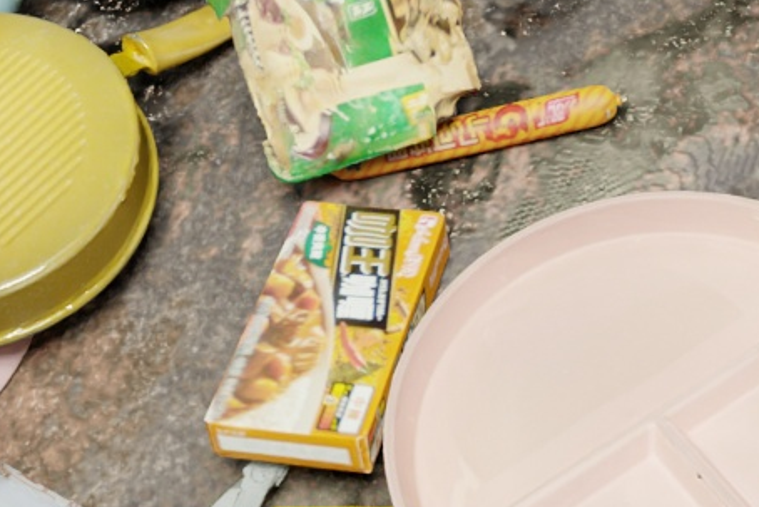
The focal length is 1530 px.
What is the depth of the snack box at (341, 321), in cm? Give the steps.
Edges: (373, 208), (280, 464)
Physical size ≈ 12.7 cm
Size in pixels = sqrt((373 - 280)^2 + (464 - 208)^2) = 272 px
Distance from the camera = focal length * physical size / size in pixels = 1530 * 12.7 / 272 = 71.4 cm
